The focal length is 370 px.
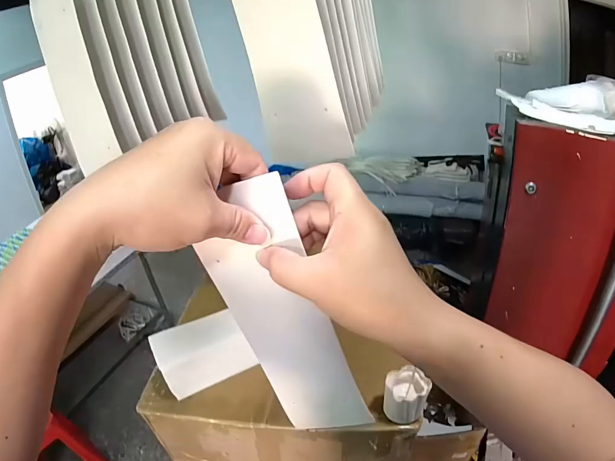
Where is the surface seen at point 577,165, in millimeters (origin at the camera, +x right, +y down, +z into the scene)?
(611, -163, 668)

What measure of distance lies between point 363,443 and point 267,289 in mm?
398

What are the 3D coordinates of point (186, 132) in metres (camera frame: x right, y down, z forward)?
(-0.072, -0.061, 0.212)

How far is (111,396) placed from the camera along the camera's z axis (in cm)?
161.7

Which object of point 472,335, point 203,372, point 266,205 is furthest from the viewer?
point 203,372

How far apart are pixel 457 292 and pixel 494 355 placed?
1.717 meters

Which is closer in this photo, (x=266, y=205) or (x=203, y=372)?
(x=266, y=205)

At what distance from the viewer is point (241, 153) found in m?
0.234

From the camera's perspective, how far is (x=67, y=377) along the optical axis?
1649 mm

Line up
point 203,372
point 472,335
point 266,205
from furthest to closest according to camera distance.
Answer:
1. point 203,372
2. point 266,205
3. point 472,335

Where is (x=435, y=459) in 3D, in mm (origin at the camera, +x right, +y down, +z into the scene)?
(490, 828, 1123)

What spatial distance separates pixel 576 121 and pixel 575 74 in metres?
2.389

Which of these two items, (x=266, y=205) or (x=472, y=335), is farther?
(x=266, y=205)

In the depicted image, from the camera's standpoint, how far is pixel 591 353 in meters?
0.773

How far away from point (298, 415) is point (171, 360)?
0.970 ft

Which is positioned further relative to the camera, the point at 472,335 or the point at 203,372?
the point at 203,372

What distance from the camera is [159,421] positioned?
56.8cm

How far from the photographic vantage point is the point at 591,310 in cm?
77.0

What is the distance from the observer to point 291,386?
1.147 ft

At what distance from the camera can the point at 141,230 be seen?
0.630 feet

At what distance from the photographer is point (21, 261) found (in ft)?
0.513

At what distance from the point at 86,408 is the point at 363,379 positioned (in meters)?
1.716

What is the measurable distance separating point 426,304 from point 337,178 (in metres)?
0.105
